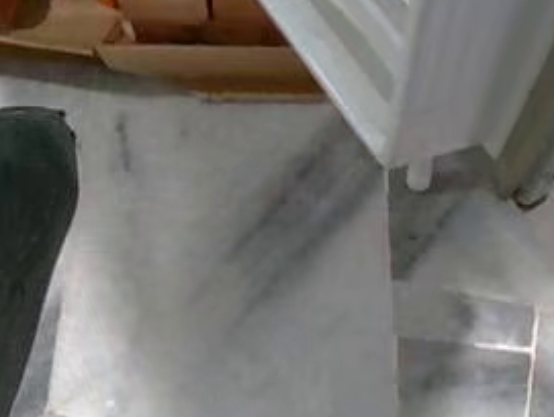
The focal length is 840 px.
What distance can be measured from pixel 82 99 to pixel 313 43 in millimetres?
434

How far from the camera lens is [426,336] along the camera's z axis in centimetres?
82.1

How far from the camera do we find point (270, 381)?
0.811 meters

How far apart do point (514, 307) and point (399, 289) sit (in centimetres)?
11.3

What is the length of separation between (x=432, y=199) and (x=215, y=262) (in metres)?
0.234

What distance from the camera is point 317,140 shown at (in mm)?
898

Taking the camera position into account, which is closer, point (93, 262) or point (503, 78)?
point (503, 78)

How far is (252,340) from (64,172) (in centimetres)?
73.9

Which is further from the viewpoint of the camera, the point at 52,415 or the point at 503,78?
the point at 52,415

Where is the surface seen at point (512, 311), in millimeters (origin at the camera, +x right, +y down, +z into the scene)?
(229, 99, 827)

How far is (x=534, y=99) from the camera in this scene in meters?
0.479

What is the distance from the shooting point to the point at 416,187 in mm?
868

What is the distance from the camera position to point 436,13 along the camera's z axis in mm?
395

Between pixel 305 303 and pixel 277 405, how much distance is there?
3.95 inches

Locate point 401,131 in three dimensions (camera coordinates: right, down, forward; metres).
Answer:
(0.075, -0.047, 0.502)

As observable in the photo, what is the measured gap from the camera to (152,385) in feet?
2.670

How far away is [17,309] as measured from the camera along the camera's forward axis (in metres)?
0.084

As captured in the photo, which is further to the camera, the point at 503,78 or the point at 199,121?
the point at 199,121

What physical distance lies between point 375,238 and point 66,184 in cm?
76.8

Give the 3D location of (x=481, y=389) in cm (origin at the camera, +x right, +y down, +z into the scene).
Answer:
(19.1, 16.8, 80.1)

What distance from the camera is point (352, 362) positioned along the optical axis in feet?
2.670
